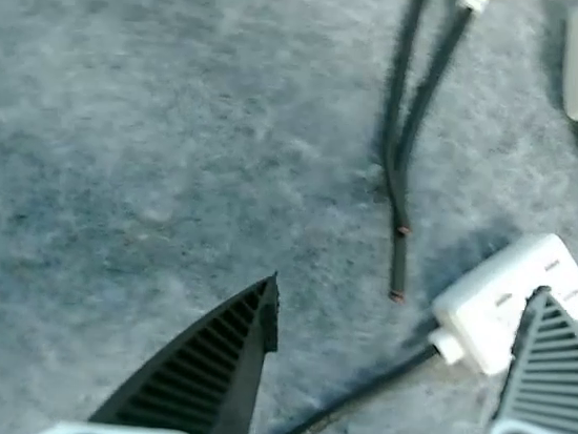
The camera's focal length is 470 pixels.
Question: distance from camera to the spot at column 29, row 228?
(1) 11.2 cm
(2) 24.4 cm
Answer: 2

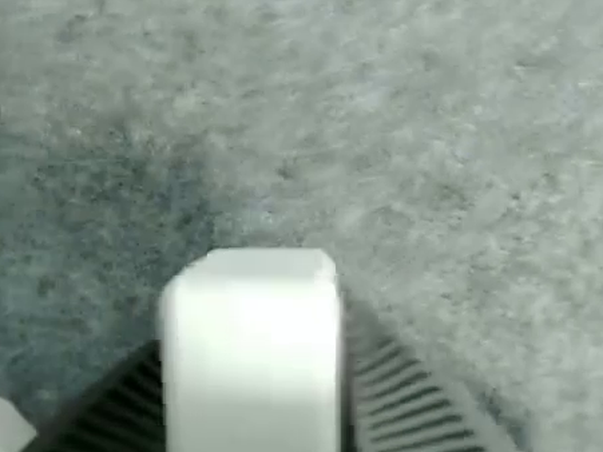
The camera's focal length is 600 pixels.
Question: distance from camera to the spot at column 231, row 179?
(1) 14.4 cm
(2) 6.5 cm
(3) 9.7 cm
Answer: 1

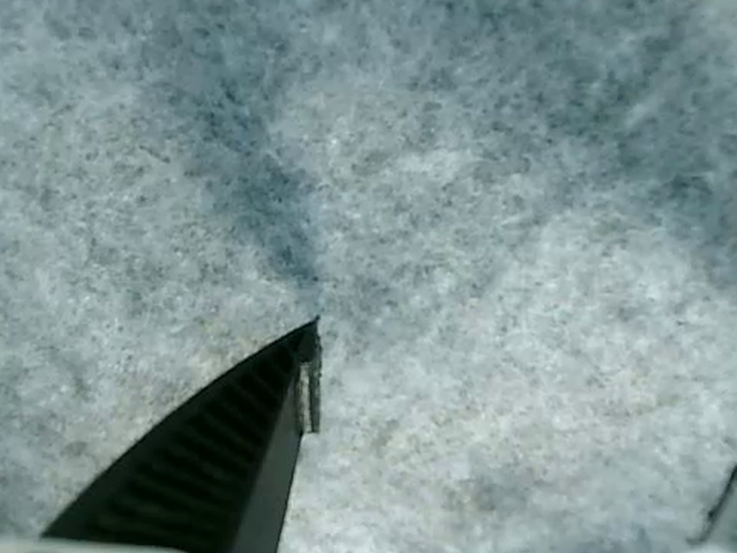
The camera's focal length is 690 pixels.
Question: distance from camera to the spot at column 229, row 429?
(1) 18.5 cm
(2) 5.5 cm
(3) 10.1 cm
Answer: 3

